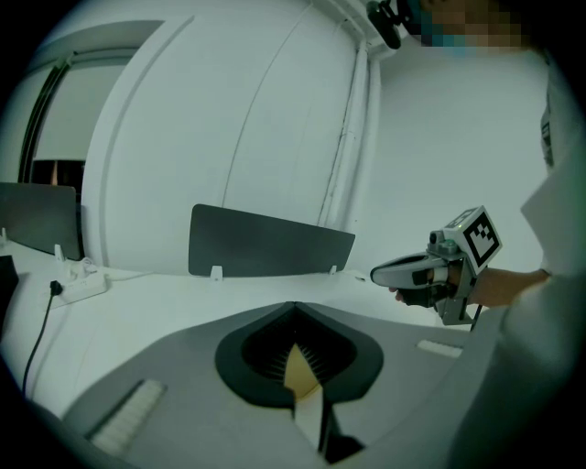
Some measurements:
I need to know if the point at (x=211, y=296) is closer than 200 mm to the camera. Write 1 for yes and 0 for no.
0

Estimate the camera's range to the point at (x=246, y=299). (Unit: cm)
39.8 cm.

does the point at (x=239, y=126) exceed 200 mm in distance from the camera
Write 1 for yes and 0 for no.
1

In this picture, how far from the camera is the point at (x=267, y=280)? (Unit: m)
0.535 m.

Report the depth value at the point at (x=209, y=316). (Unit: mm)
286 mm.

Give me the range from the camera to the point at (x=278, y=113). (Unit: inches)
19.4 in.

